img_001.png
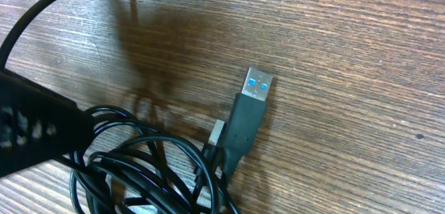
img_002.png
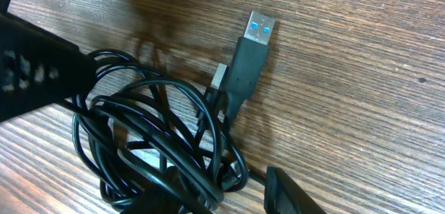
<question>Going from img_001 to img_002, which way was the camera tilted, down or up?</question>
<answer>down</answer>
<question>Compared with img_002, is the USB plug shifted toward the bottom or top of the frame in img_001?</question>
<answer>bottom</answer>
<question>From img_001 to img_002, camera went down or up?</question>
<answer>down</answer>
